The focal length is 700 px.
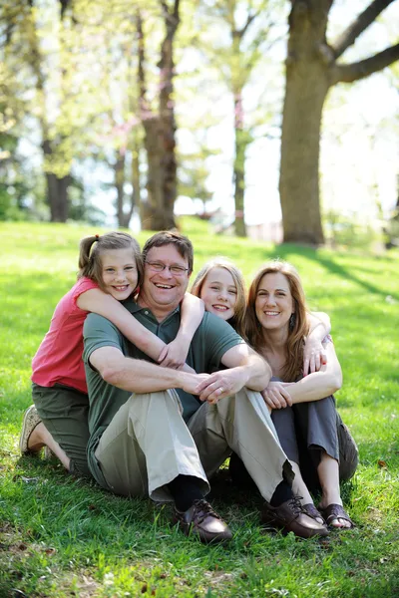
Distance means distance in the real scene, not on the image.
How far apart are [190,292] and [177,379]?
4.03ft

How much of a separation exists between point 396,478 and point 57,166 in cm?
2240

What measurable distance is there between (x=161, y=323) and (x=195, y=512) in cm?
121

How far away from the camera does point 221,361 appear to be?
413 centimetres

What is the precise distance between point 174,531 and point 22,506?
81cm

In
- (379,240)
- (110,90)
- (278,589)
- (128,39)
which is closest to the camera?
(278,589)

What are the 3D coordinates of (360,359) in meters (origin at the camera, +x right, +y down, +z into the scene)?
(1.80, 0.67, 7.79)

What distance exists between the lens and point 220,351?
4.16 m

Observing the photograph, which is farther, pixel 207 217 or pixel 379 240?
pixel 207 217

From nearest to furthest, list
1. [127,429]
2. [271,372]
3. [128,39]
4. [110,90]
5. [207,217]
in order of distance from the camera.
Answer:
[127,429] → [271,372] → [128,39] → [110,90] → [207,217]

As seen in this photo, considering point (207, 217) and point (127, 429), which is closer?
point (127, 429)

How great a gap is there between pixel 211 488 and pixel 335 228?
29.1m

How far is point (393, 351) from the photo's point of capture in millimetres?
8195

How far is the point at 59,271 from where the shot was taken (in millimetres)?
10938

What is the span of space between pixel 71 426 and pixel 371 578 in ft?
6.47

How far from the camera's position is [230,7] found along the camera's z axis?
23438 mm

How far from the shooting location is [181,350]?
3936 mm

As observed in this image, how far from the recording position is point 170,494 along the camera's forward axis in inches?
141

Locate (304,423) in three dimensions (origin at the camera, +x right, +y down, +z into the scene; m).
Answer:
(0.63, 0.75, 4.20)

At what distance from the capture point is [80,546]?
3234 millimetres

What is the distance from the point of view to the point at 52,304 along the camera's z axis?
8.95 m

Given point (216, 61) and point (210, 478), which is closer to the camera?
point (210, 478)

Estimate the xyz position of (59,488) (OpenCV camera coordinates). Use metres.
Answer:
(-0.78, 1.06, 3.91)
